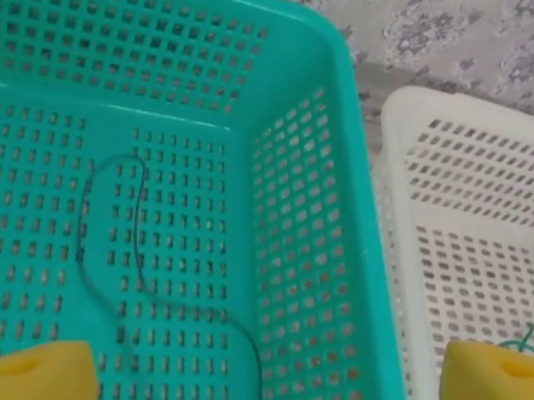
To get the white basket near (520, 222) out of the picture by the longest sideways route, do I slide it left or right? left
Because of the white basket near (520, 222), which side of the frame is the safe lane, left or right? left
